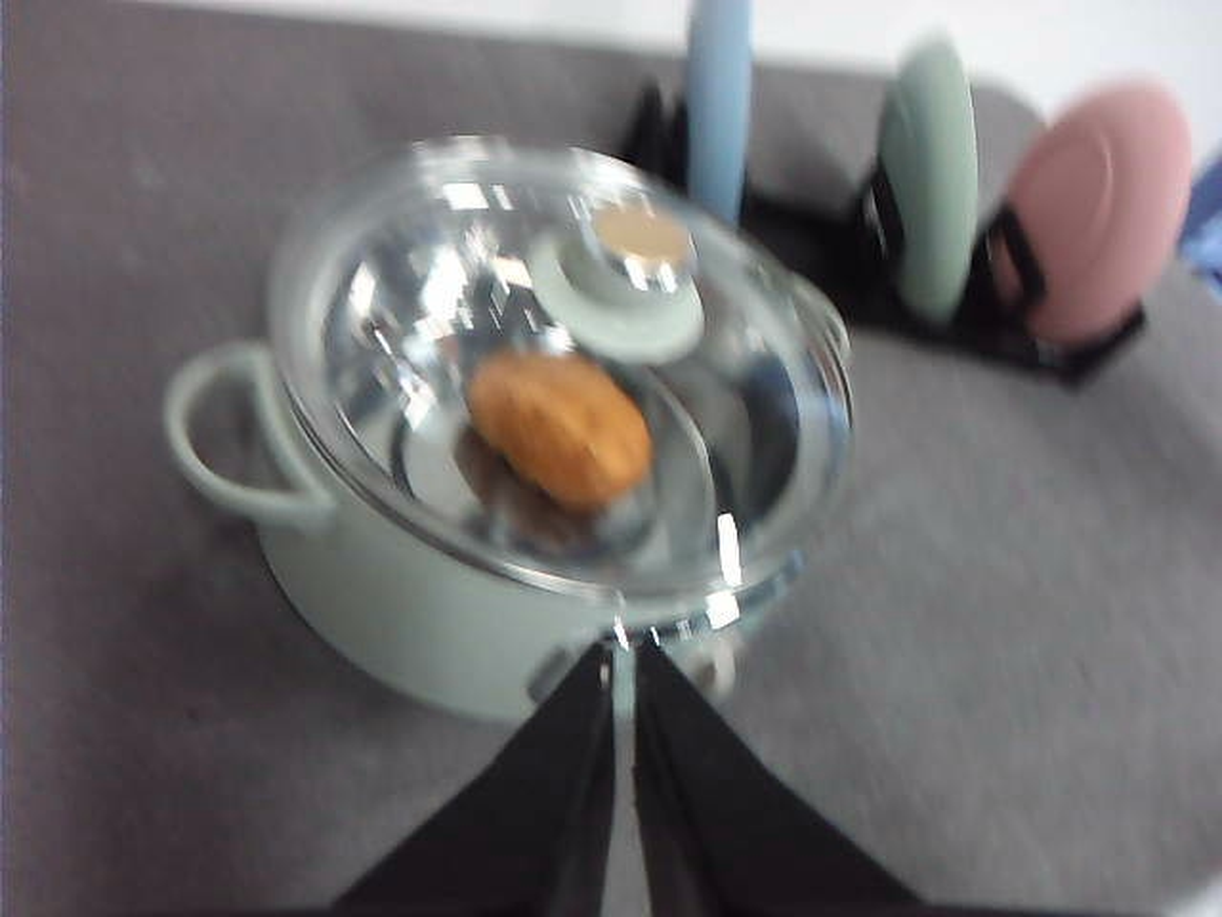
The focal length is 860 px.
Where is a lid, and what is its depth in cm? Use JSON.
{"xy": [461, 253], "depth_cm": 41.3}
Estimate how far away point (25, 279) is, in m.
0.452
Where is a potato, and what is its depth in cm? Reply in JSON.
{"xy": [548, 411], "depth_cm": 38.2}
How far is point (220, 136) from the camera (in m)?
0.561
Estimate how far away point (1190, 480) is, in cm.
70.3
